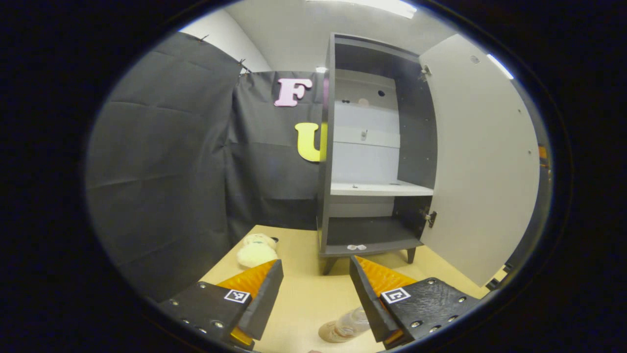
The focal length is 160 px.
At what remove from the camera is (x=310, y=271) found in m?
0.458

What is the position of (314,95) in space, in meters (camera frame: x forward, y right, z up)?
(1.139, 0.016, 0.774)

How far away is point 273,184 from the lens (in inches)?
38.26

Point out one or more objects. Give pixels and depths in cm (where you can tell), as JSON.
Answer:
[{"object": "bottle", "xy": [345, 327]}, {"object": "pale plush toy", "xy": [255, 251], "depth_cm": 43.8}, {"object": "cabinet", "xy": [333, 147]}, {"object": "table", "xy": [304, 299]}]

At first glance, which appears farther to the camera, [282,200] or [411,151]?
[282,200]

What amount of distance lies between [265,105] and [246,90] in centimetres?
27.1

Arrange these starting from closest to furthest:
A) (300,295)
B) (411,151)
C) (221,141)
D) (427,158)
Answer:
(300,295) → (427,158) → (411,151) → (221,141)

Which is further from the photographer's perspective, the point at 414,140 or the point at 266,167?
the point at 266,167

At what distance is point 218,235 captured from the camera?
0.853 metres

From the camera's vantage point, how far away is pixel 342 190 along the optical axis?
0.388 metres

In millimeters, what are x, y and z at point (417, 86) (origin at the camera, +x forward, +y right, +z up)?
(439, 446, 439)

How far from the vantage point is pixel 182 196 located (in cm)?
64.2

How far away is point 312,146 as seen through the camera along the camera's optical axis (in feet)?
3.472

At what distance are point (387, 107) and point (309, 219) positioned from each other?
2.906ft

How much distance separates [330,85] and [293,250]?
0.693 m

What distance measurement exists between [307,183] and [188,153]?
30.54 inches

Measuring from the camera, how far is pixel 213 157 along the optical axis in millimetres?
878

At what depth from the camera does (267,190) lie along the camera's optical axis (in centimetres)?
96.9
